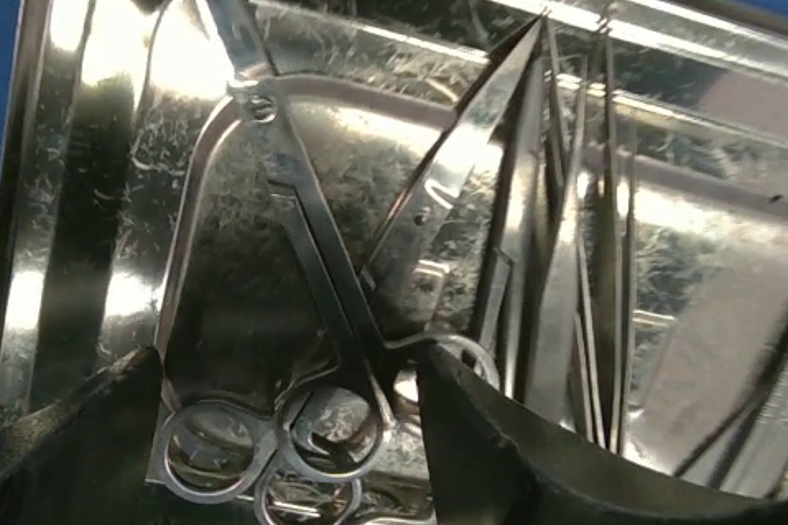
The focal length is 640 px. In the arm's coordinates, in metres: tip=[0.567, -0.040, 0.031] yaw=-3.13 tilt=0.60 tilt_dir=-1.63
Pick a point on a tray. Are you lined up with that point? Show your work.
Tray: pixel (137, 236)
Going straight down, the gripper lands at: (289, 348)
Error right in the image ≈ -0.035 m
Error up in the image ≈ 0.026 m
Image right, in the arm's axes = (cos(yaw), sin(yaw)) = (cos(-3.13), sin(-3.13)) = (-1.000, -0.012)
Image up, in the arm's axes = (-sin(yaw), cos(yaw)) = (0.012, -1.000)
Move = error right * image right + error up * image up = -0.035 * (-1.000, -0.012) + 0.026 * (0.012, -1.000) = (0.035, -0.026) m
Goal = tip + move = (0.567, -0.040) + (0.035, -0.026) = (0.602, -0.066) m
Length of the move = sqrt(0.035^2 + (-0.026)^2) = 0.044 m
Lined up (within 0.02 m)? 0.044 >= 0.02, so no
